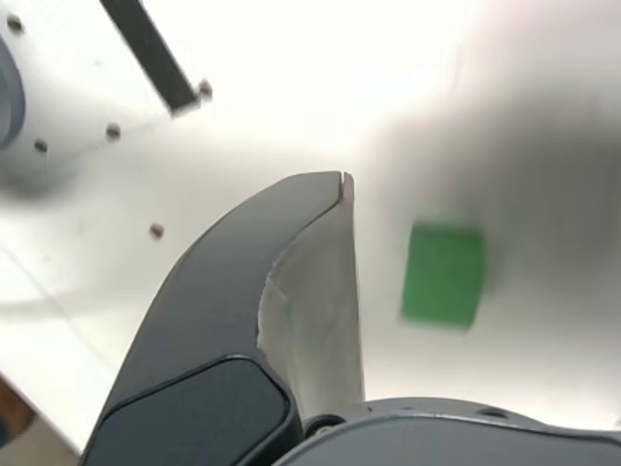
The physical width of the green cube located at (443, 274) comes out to 4.5 centimeters.
